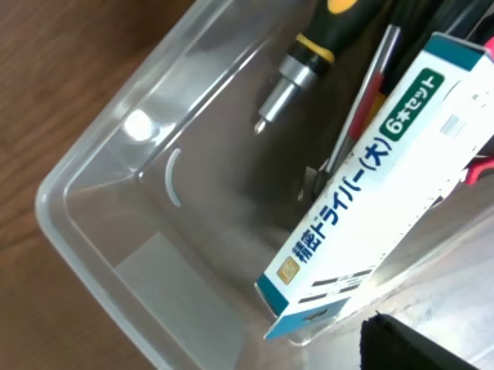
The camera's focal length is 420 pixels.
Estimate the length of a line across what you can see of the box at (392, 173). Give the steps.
True span: about 13.5 cm
Endpoints: (275, 321), (487, 56)
Span in pixels = sqrt((487 - 275)^2 + (321 - 56)^2) = 339 px
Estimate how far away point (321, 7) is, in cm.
21.3
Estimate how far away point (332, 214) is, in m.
0.18
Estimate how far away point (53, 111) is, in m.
0.29
